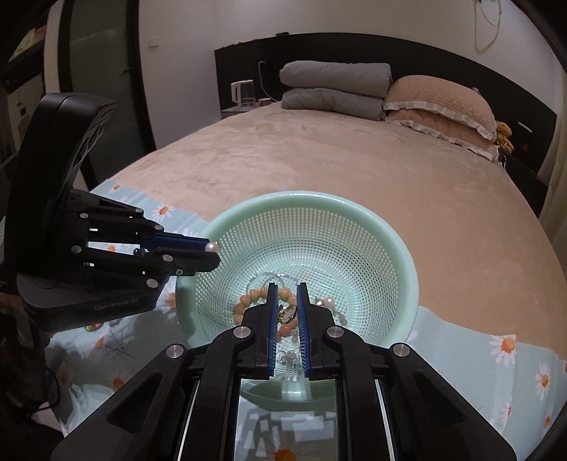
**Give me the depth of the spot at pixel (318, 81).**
98.3cm from the camera.

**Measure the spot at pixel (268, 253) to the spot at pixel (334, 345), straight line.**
My estimate is 21.0cm.

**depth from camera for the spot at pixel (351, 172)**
It's 45.8cm away.

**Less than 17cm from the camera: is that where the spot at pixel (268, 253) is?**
No

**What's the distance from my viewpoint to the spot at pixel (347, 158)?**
Close to 51.9cm.

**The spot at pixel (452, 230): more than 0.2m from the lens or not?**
Yes

